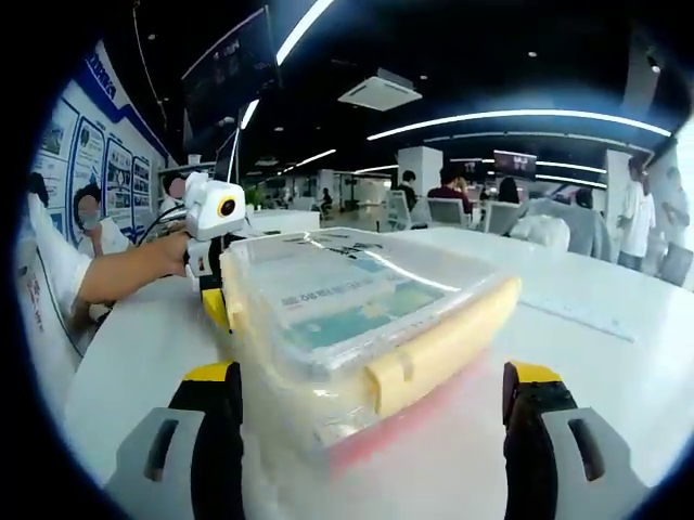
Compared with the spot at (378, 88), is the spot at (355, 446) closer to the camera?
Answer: yes
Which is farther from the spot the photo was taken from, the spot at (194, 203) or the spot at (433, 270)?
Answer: Out of the spot at (194, 203) and the spot at (433, 270), the one further from the camera is the spot at (194, 203).
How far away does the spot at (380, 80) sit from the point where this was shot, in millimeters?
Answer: The spot at (380, 80) is at a depth of 2412 millimetres.
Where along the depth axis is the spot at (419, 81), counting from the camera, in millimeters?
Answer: The spot at (419, 81) has a depth from the camera of 2600 millimetres.
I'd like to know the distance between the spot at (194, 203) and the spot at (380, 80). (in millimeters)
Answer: A string stretched from the spot at (194, 203) to the spot at (380, 80) would measure 3324 millimetres.
